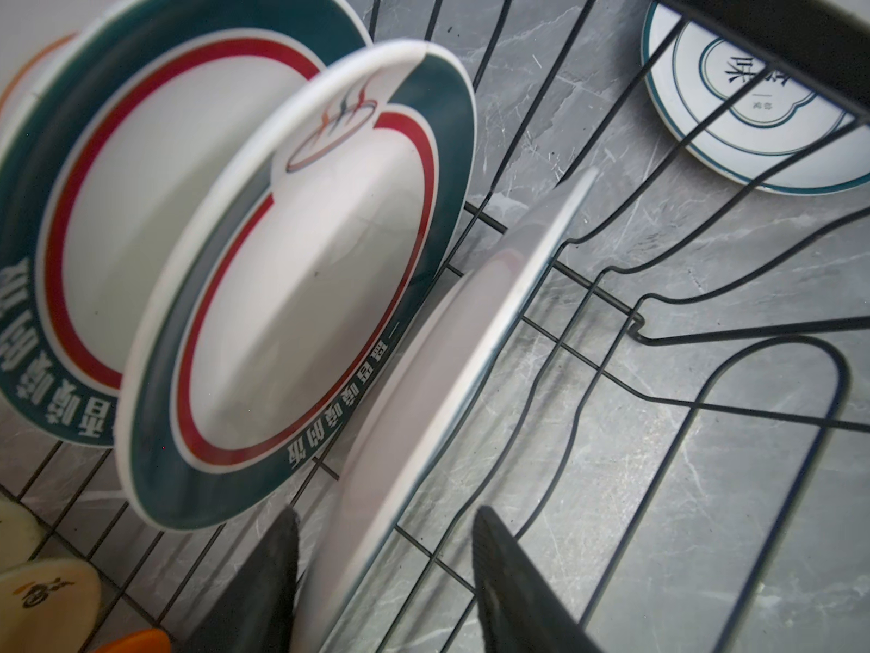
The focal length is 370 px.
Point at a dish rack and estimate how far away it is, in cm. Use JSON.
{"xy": [591, 322], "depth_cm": 23.7}
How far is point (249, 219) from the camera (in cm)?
8.7
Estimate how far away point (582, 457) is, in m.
0.23
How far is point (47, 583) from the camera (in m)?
0.18
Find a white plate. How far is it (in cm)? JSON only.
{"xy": [304, 262], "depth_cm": 11.9}
